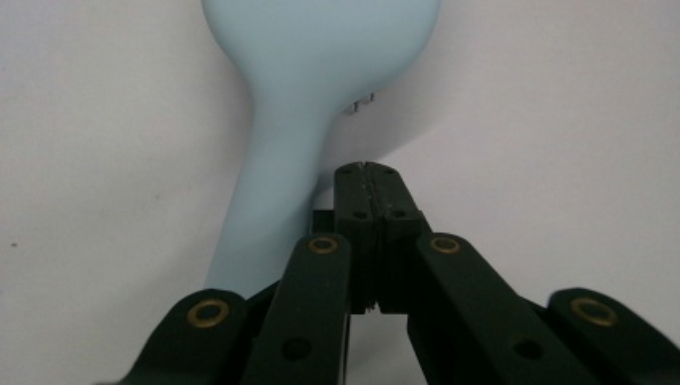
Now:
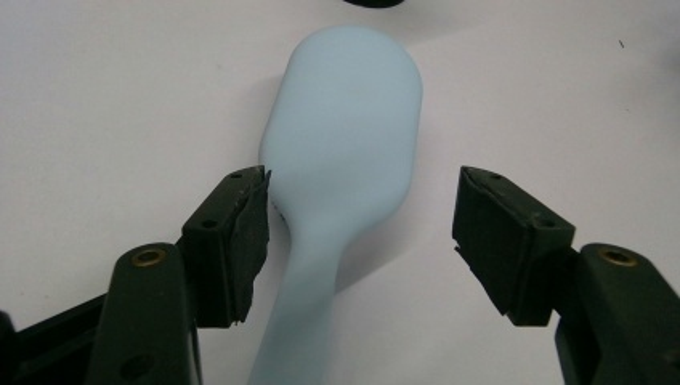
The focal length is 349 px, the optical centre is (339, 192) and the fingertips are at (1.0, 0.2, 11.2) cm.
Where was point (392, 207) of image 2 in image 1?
[401, 63]
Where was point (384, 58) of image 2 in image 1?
out of view
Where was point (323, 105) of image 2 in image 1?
out of view
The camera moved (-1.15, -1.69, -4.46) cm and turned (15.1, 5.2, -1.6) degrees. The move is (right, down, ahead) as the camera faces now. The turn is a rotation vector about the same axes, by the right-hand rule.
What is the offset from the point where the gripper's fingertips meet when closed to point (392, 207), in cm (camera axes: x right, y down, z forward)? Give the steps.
Same point in image 1: (401, 63)
Lens distortion: small
With the camera's turn undone = (401, 63) rotated by (-15.1, -5.2, 1.6) degrees = (368, 162)
Shift in y = 162 - 207 = -45 px
Pixels from centre = 162 - 192 = -30 px
Depth = (focal length * move down - pixels from centre * move ahead) / shift = (349 * (-1.69) - (-30) * (-4.46)) / (-45) = (-589.81 - 133.8) / (-45) = -723.61 / (-45) = 16.1 cm
Right of the camera = (x - centre x) * depth / focal length = (392 - 339) * 16.1 / 349 = 2.4 cm
Down from the camera = (y - centre y) * depth / focal length = (207 - 192) * 16.1 / 349 = 0.7 cm
From the fingertips = (right, down, depth) - fingertips = (2.4, 0.7, 16.1) - (1.0, 0.2, 11.2) = (1.4, 0.5, 4.9) cm
Between the fingers? no
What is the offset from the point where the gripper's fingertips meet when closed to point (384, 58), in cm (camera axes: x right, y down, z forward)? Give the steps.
Same point in image 1: out of view, so can't triangulate
Depth ~ 18.5 cm
Right of the camera = (x - centre x) * depth / focal length = (384 - 339) * 18.5 / 349 = 2.4 cm
Down from the camera = (y - centre y) * depth / focal length = (58 - 192) * 18.5 / 349 = -7.1 cm
From the fingertips = (right, down, depth) - fingertips = (2.4, -7.1, 18.5) - (1.0, 0.2, 11.2) = (1.4, -7.3, 7.3) cm
Between the fingers? no
